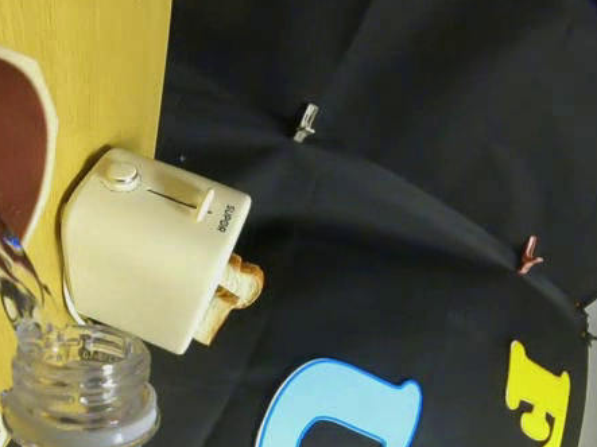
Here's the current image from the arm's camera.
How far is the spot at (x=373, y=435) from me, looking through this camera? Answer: ~0.661 metres
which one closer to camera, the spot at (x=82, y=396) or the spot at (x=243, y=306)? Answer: the spot at (x=82, y=396)
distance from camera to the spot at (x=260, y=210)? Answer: ~0.999 metres
